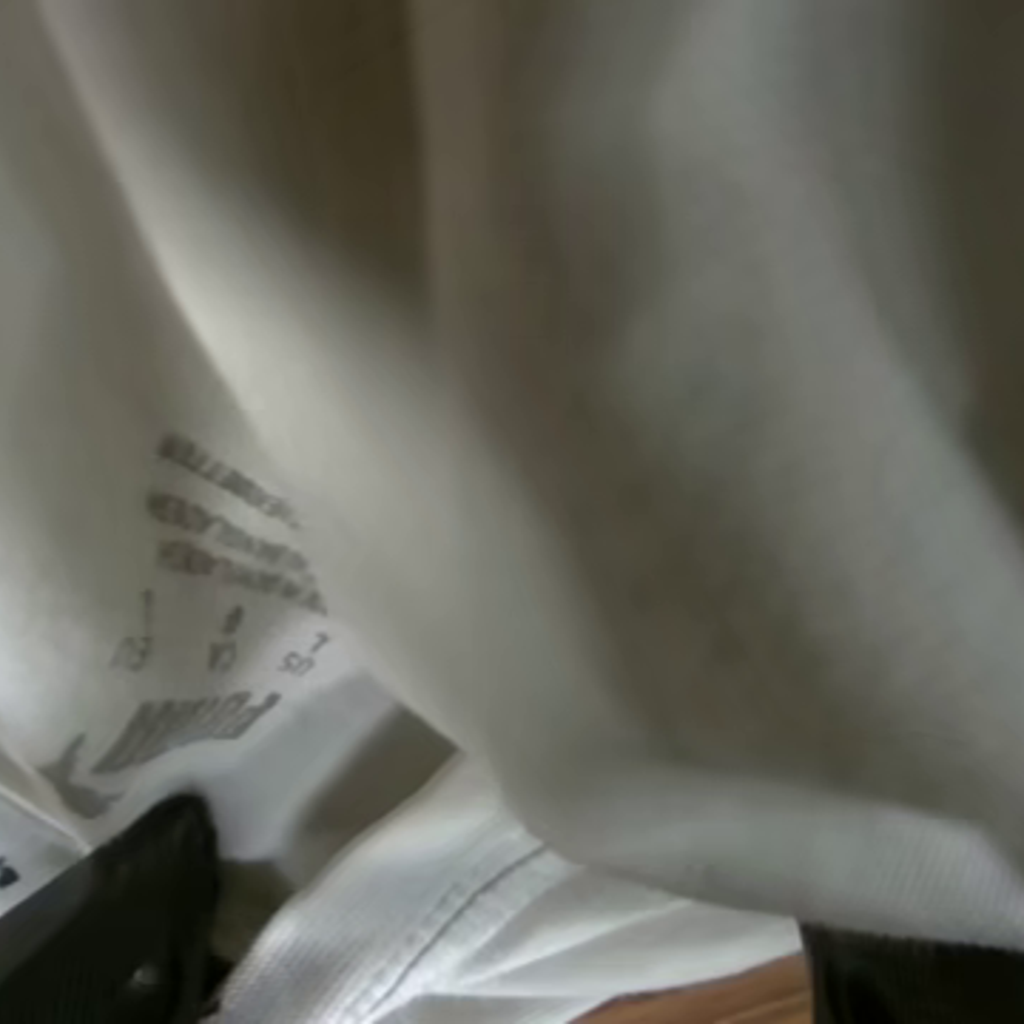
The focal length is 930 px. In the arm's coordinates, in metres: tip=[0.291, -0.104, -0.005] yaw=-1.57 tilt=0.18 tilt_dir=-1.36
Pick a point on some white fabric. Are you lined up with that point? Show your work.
White fabric: at (1011, 598)
Where the gripper would land: (501, 840)
Offset right in the picture ~ 0.036 m
Offset up in the picture ~ 0.036 m
Picture right, in the arm's axes = (cos(yaw), sin(yaw)) = (cos(-1.57), sin(-1.57)) = (0.001, -1.000)
Picture up, in the arm's axes = (-sin(yaw), cos(yaw)) = (1.000, 0.001)
Move = offset right * picture right + offset up * picture up = 0.036 * (0.001, -1.000) + 0.036 * (1.000, 0.001) = (0.036, -0.036) m
Goal = tip + move = (0.291, -0.104) + (0.036, -0.036) = (0.327, -0.140) m
Distance to move = sqrt(0.036**2 + (-0.036)**2) = 0.051 m
Lined up (within 0.02 m)? 0.051 >= 0.02, so no
